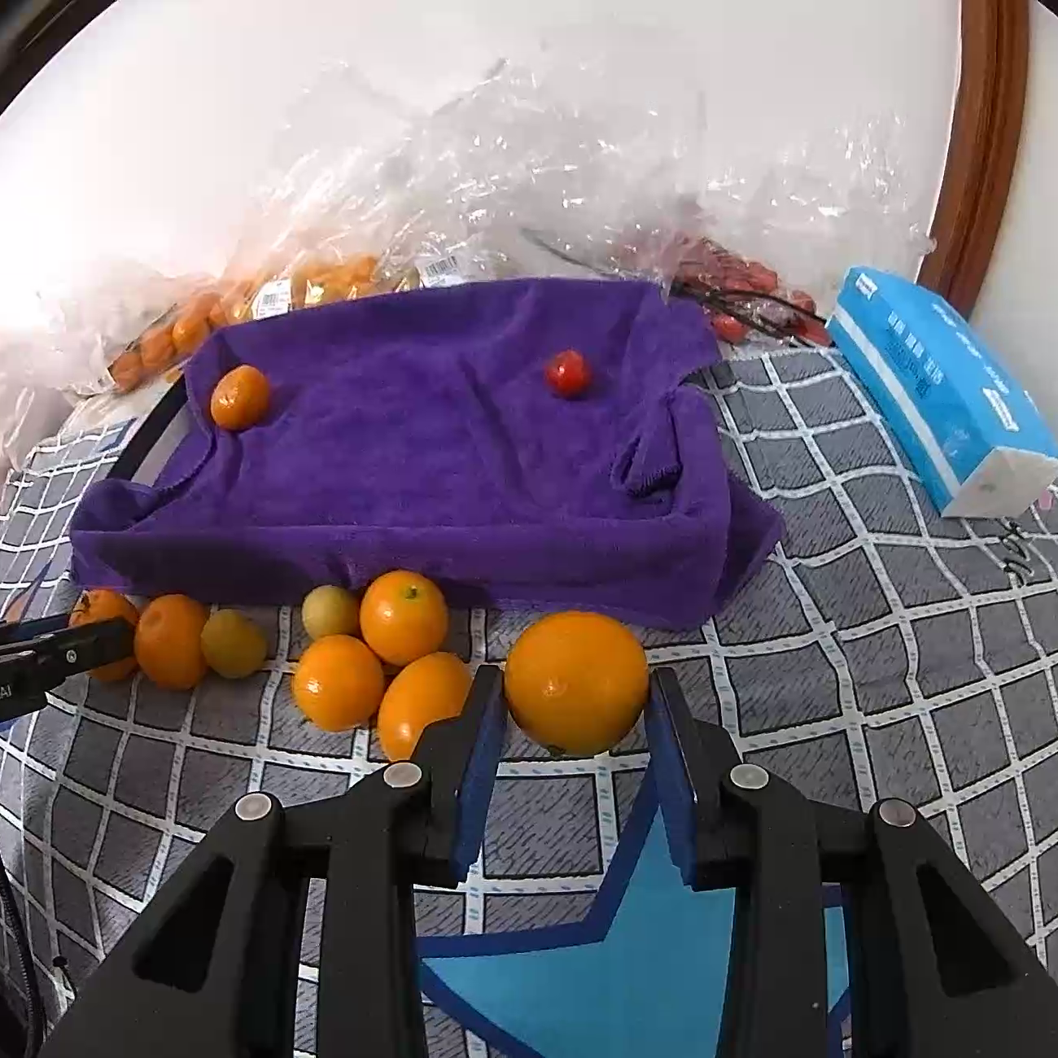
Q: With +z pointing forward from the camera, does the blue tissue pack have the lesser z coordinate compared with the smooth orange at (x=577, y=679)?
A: No.
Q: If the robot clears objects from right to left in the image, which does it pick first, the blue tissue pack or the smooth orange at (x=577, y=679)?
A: The blue tissue pack.
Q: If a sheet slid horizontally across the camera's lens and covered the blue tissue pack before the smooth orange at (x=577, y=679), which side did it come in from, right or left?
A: Right.
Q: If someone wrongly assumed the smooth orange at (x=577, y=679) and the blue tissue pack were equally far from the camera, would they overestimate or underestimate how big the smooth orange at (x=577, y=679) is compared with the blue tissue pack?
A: Overestimate.
